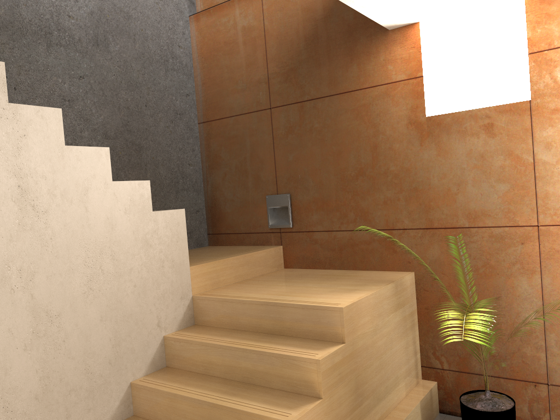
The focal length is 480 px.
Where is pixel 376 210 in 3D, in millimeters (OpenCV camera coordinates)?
(663, 6, 3330)

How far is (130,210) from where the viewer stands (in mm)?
2656

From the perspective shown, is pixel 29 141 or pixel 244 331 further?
pixel 244 331

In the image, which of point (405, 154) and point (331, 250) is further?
point (331, 250)

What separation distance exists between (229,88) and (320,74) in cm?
87

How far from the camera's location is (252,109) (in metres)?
3.88

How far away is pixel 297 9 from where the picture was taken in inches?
141

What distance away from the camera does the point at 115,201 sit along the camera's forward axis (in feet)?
8.46

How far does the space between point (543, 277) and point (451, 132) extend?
3.29ft

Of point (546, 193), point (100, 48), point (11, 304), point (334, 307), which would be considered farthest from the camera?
point (100, 48)

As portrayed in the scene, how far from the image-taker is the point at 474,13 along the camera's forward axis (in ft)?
9.83

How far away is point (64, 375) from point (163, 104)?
231 centimetres

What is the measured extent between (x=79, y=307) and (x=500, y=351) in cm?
241

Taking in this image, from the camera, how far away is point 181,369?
8.96ft

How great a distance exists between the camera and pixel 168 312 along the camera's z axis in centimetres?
284

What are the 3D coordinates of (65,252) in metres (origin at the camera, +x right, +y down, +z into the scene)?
(-1.03, 0.21, 2.34)

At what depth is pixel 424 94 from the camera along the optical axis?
3.09 meters

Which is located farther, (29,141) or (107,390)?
(107,390)

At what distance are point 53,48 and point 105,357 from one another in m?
2.03

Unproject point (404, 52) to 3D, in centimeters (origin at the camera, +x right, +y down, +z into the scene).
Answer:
(81, -102, 314)

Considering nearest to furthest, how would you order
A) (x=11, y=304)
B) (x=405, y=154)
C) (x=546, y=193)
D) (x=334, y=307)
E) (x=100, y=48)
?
1. (x=11, y=304)
2. (x=334, y=307)
3. (x=546, y=193)
4. (x=405, y=154)
5. (x=100, y=48)

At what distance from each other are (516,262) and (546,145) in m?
0.69

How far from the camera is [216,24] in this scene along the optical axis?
4036 mm
